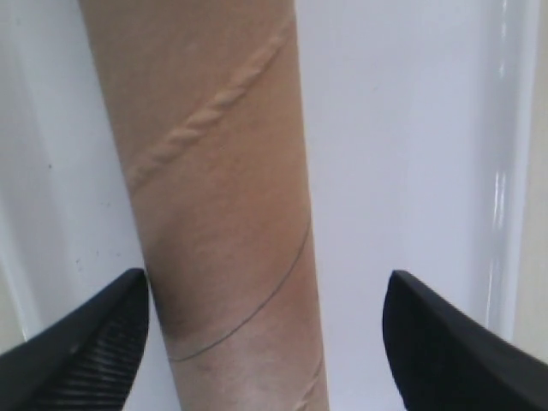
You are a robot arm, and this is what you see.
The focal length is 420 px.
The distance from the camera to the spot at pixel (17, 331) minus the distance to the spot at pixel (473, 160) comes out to -3 cm.
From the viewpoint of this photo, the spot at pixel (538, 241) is 21 cm away.
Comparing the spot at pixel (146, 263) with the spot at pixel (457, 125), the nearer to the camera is the spot at pixel (146, 263).
